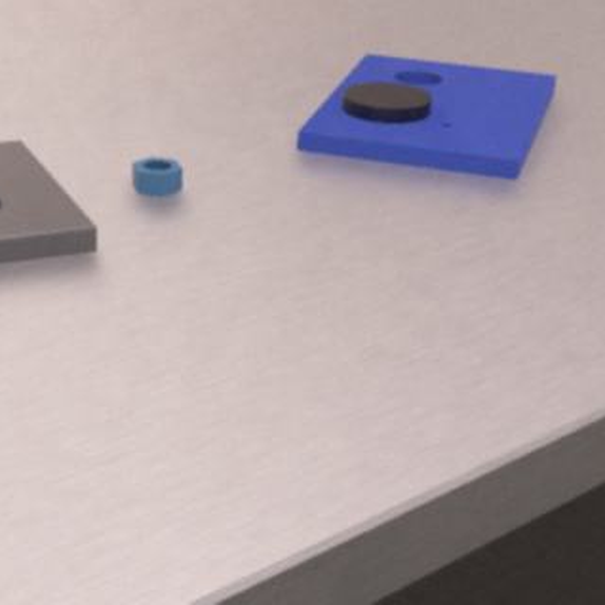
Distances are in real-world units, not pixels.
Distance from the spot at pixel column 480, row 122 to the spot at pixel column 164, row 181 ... 16.7 centimeters
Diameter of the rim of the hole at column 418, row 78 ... 2.4 centimeters
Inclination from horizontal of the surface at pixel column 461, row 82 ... 0°
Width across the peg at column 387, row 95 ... 4.2 centimeters
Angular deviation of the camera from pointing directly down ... 65°
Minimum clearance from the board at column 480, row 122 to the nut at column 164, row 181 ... 7.1 centimeters
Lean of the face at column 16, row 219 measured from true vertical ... 90°
